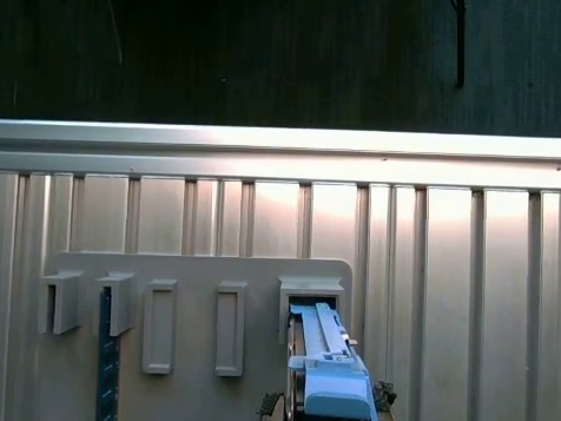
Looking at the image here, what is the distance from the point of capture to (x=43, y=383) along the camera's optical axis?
0.316 m

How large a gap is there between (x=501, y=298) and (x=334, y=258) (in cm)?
11.8

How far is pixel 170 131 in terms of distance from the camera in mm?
322

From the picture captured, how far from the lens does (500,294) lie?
0.316m

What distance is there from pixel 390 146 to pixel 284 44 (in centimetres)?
89.5

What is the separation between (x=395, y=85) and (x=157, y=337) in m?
0.972

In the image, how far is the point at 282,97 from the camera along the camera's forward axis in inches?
44.49

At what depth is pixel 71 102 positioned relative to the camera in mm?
1156

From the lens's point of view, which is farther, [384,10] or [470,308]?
[384,10]

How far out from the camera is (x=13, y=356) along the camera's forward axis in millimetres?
322

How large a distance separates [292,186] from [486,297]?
15.2 cm

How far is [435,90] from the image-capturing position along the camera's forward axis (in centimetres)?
111.6

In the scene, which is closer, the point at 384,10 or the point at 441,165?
the point at 441,165

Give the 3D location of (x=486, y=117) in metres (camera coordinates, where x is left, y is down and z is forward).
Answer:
(-0.496, -0.224, 1.110)

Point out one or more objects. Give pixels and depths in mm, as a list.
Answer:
- disk (329, 383): 139 mm
- fixture plate (195, 273): 309 mm

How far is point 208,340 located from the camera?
1.003 ft

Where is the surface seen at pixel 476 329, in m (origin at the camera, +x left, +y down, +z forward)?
(-0.134, 0.081, 0.317)
